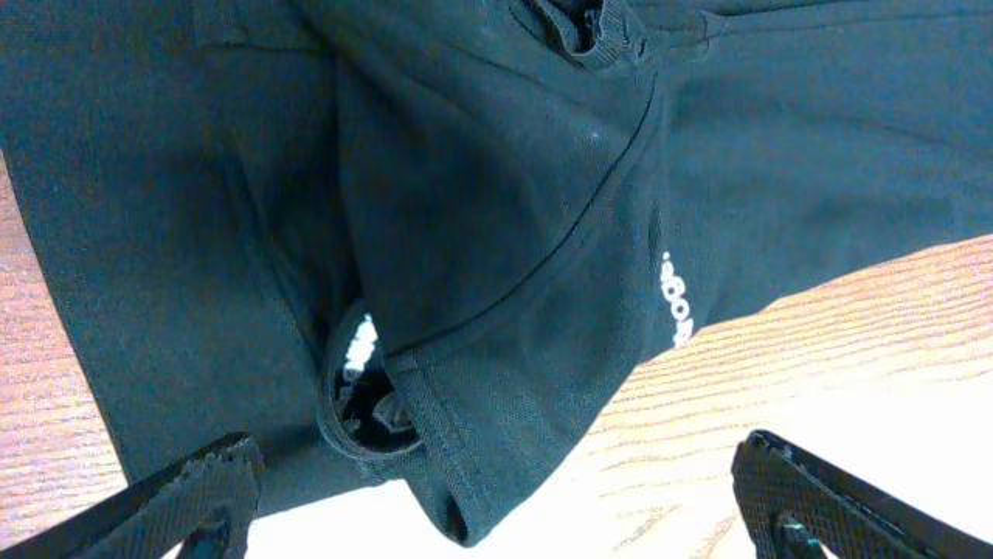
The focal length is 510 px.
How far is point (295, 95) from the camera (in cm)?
18.2
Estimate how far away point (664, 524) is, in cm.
22.4
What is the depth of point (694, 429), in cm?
23.1
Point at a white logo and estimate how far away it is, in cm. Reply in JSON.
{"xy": [674, 286], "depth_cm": 21.3}
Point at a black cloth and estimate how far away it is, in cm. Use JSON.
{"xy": [242, 196], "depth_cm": 17.7}
